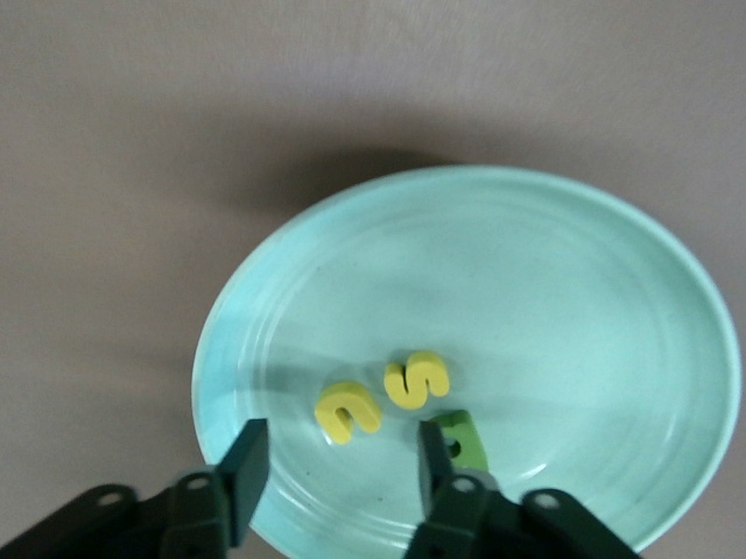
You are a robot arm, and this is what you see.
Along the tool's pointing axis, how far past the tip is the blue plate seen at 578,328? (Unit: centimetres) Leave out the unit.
1.3

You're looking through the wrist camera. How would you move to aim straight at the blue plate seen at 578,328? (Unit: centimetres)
8.9 right, then 4.0 up

